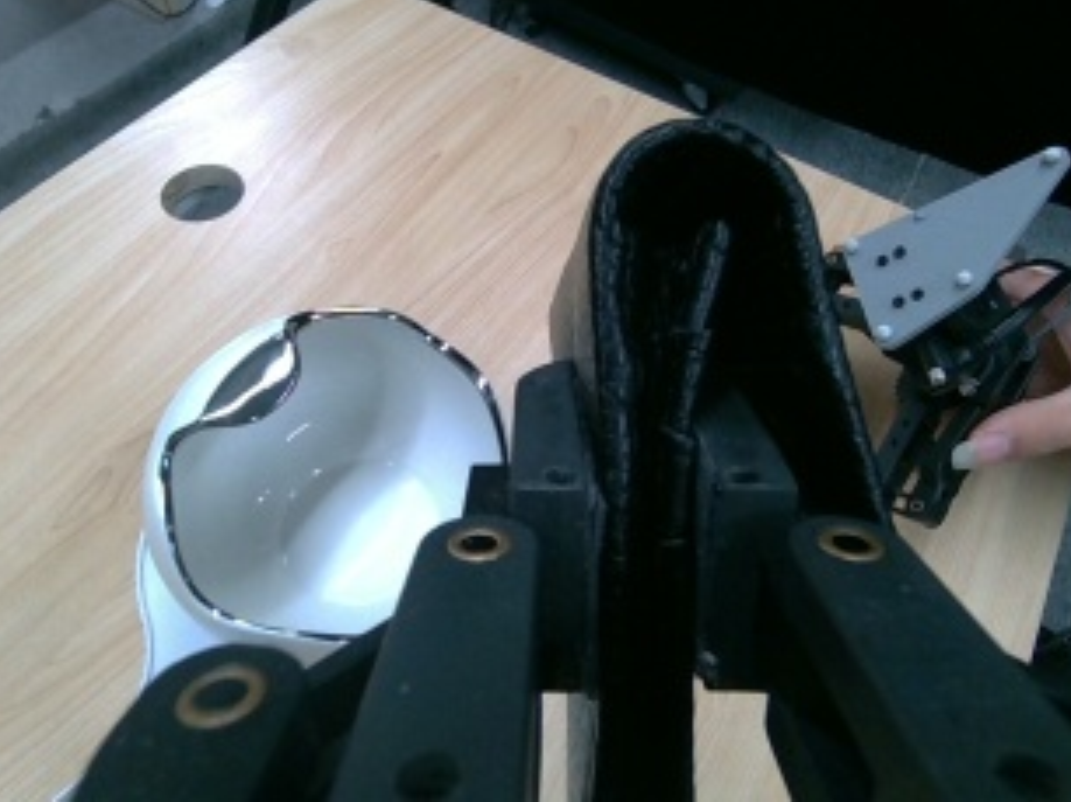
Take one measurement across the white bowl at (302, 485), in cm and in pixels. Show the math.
Actual size ≈ 13.1 cm
Opposite edges: (196, 623), (415, 323)
Apparent size = √((415 - 196)² + (623 - 323)²) = 371 px
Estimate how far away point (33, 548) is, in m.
0.341
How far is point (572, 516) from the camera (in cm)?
8.0
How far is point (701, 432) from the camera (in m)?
0.089
